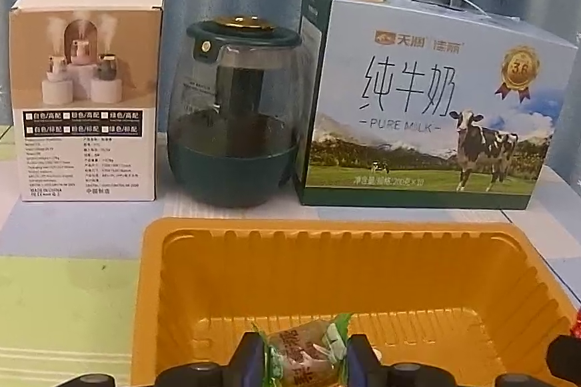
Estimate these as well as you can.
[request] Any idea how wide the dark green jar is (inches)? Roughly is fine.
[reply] Approx. 5 inches
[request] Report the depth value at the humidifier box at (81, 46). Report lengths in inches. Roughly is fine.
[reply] Approx. 14 inches
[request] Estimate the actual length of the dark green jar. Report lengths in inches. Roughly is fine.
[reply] Approx. 7 inches
